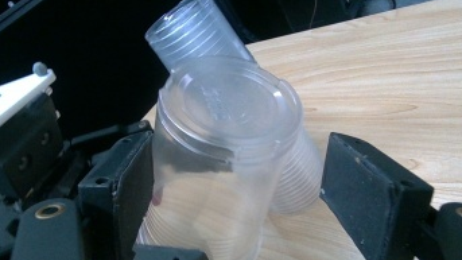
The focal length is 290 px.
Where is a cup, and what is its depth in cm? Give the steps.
Pixel: (191, 34)
Edges: (167, 66), (228, 23)
Apparent size = sqrt((228 - 167)^2 + (66 - 23)^2) = 75 px
Physical size: about 4.9 cm
Distance from the camera = focal length * physical size / apparent size = 290 * 4.9 / 75 = 18.9 cm
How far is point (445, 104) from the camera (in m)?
0.25
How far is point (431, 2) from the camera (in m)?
0.35
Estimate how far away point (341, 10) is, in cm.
147.0
